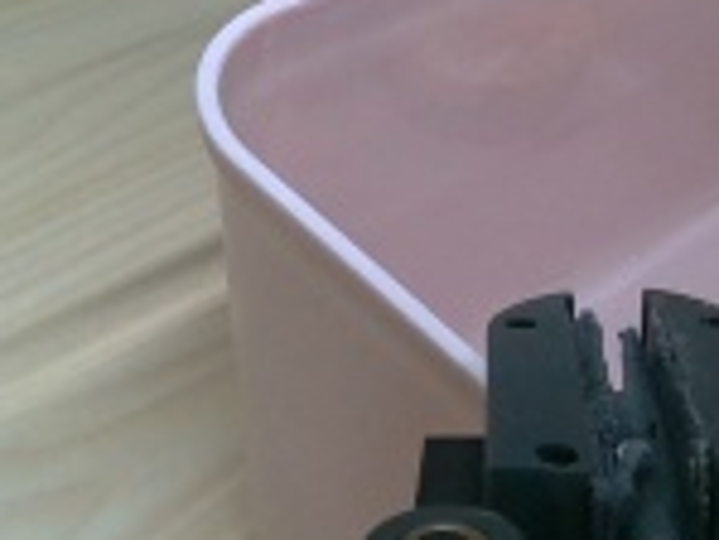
Input: Work out how far the surface at (378, 253) is from the camera's viewpoint. Answer in a sentence.
Output: It's 221 millimetres away.
Input: Say the depth of the surface at (142, 175). Answer in a sentence.
Output: The camera is 315 millimetres from the surface at (142, 175).
Input: Assess if the surface at (45, 69) is at a larger distance from the camera than the surface at (345, 45). Write 1 for yes and 0 for no.
Output: 1
Input: I need the actual distance from the surface at (378, 253) to the surface at (345, 45), not the on-screen one. Answer in a sentence.
Output: My estimate is 52 millimetres.
Input: Calculate the distance from the surface at (45, 69) to the surface at (480, 277). Tell me briefly.
Output: 168 millimetres or so.
Input: Please verify whether the lens is less than 600 millimetres from the surface at (480, 277). Write 1 for yes and 0 for no.
Output: 1
Input: Does the surface at (262, 373) fall at a range of less than 100 millimetres from the camera? Write 1 for yes and 0 for no.
Output: 0
Input: Tell me the distance from the camera to the surface at (161, 7). Tell me briefly.
Output: Roughly 372 millimetres.
